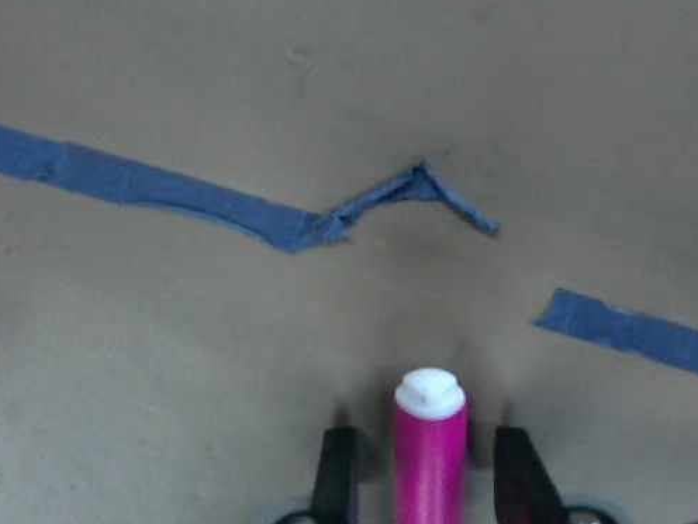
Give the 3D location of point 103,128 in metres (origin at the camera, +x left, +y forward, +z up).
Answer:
(0.051, 0.136, 0.028)

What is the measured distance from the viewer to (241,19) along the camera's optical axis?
0.13 meters

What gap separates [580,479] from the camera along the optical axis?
158 millimetres

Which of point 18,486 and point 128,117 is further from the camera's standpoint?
point 18,486

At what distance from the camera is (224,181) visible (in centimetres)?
13.9

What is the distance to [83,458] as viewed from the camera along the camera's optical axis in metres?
0.16

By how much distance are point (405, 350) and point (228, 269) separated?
1.72 inches

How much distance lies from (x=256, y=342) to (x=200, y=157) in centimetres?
4.3

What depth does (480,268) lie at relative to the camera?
0.14 metres

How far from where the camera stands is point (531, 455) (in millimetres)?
142

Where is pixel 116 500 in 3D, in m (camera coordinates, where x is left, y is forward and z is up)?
(0.056, 0.162, -0.057)

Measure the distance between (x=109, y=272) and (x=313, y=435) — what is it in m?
0.06

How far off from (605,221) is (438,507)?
0.240 ft

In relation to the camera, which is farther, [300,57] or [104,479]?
[104,479]

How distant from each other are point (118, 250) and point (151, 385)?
0.106 ft

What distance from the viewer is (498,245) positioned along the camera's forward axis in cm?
14.2

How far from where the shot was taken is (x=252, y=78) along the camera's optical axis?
0.13 meters

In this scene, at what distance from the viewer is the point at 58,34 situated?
13.1 cm

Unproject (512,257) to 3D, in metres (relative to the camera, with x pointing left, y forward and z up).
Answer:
(-0.036, 0.143, 0.001)

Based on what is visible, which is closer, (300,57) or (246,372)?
(300,57)
